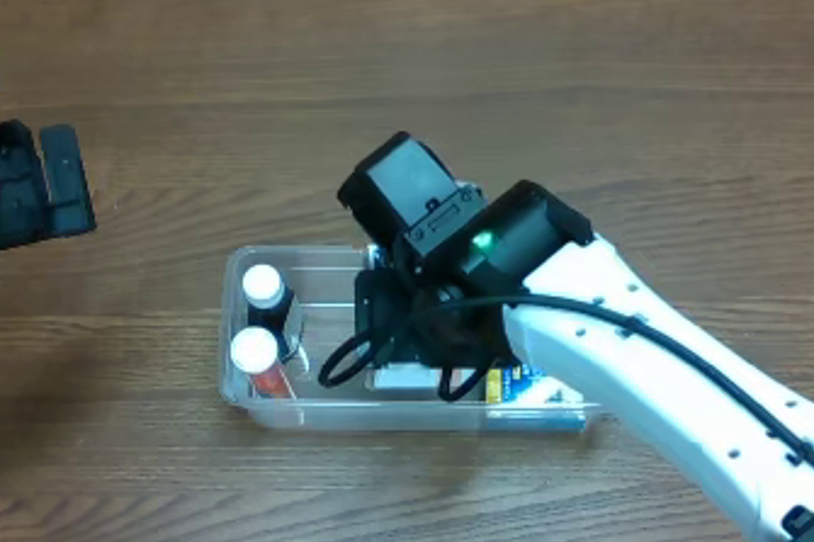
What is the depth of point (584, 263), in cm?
54.4
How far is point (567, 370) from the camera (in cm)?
54.8
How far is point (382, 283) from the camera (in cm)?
74.0
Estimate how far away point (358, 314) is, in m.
0.755
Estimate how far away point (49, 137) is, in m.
0.670
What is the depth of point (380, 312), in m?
0.737
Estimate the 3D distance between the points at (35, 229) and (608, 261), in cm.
32.9
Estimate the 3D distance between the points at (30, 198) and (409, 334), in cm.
25.3
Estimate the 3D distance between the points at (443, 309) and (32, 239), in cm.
25.8
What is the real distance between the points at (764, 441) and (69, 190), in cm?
41.9
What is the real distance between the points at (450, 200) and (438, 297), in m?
0.080
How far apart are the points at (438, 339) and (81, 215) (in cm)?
22.8
